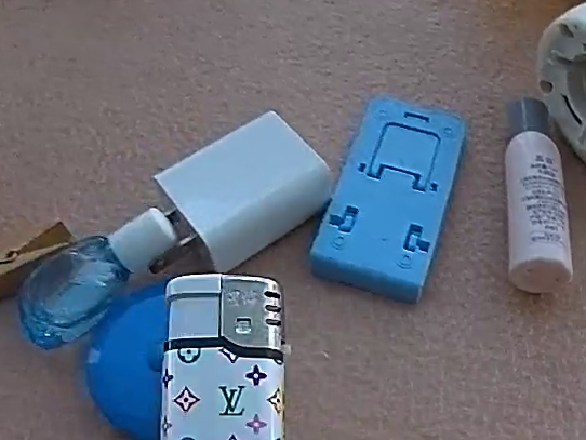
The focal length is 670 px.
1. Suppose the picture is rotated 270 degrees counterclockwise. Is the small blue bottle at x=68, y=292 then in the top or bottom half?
Top.
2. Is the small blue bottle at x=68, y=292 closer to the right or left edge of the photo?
Left.
